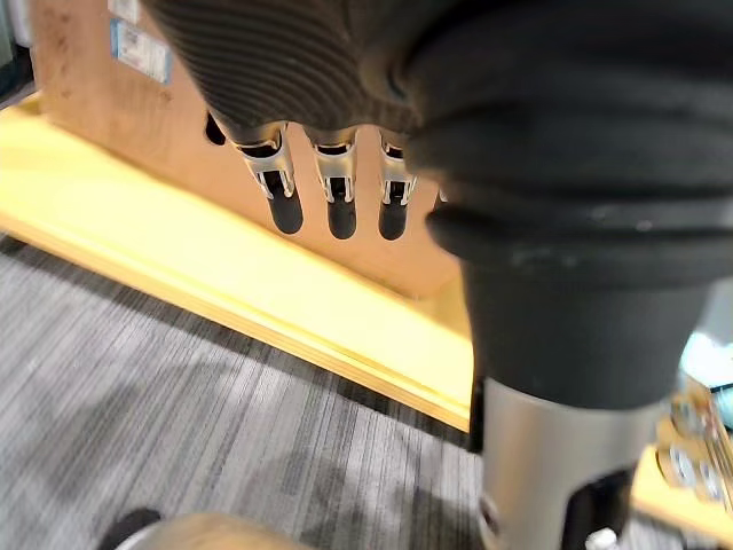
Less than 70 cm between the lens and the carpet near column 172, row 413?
yes

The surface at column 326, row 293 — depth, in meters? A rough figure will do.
roughly 0.51 m

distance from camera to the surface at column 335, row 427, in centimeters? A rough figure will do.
roughly 61 cm

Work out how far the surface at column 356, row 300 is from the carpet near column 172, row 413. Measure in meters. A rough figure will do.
roughly 0.31 m

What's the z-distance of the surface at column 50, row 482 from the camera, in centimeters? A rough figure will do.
roughly 41 cm

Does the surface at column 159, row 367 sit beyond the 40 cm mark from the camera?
yes

